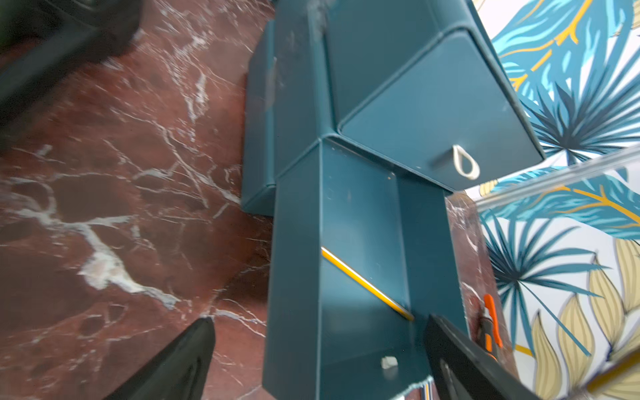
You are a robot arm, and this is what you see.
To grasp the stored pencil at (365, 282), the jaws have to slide right.
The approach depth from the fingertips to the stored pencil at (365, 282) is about 3.9 in.
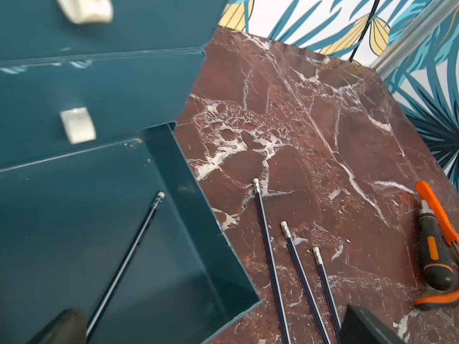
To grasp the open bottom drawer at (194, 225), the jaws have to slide left.
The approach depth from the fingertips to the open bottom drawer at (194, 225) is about 5.9 in.
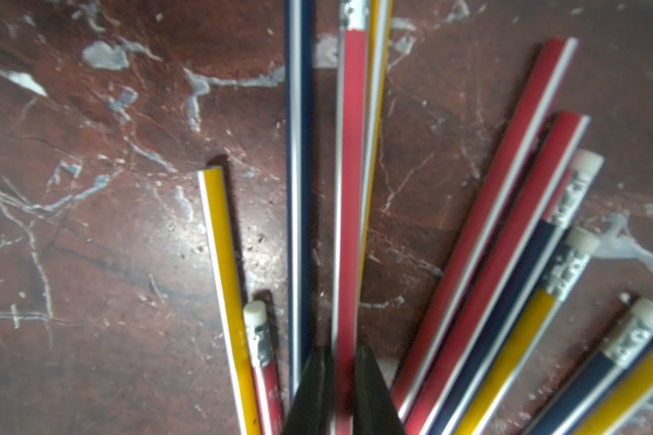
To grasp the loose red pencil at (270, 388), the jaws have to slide left.
